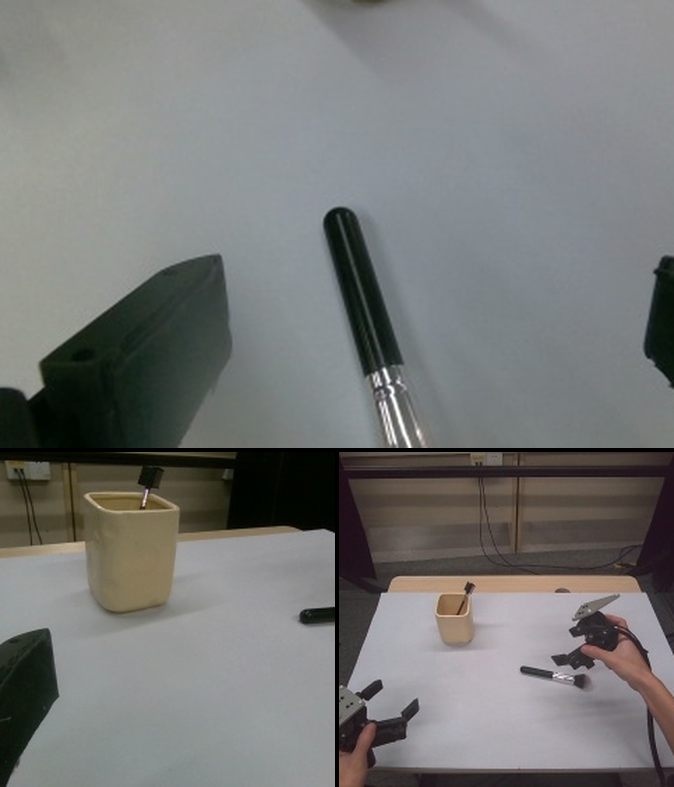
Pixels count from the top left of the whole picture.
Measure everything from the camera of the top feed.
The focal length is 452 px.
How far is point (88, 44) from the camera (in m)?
0.30
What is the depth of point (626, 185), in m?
0.22
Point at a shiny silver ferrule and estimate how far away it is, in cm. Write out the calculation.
Pixel: (405, 424)
Opposite edges: (384, 437), (418, 427)
Apparent size = sqrt((418 - 384)^2 + (437 - 427)^2) = 35 px
True size ≈ 1.3 cm
Distance from the camera = focal length * true size / apparent size = 452 * 1.3 / 35 = 16.8 cm
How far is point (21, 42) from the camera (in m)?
0.30
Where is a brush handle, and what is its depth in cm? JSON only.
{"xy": [362, 299], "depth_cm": 18.7}
